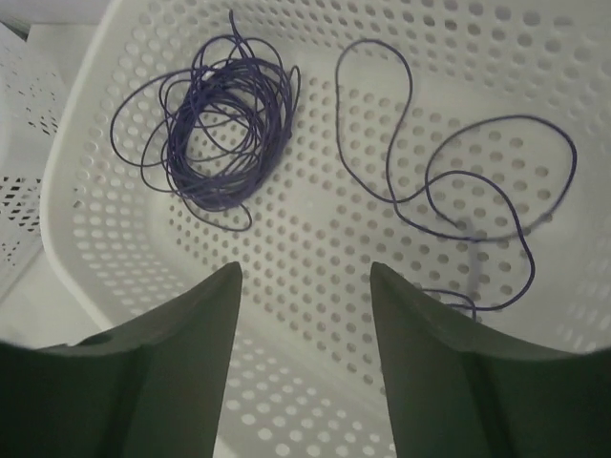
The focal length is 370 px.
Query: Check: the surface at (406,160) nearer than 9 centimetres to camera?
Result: no
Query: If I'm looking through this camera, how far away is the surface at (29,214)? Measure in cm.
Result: Estimated at 36.2 centimetres.
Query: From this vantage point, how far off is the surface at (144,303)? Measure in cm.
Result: The camera is 25.2 centimetres from the surface at (144,303).
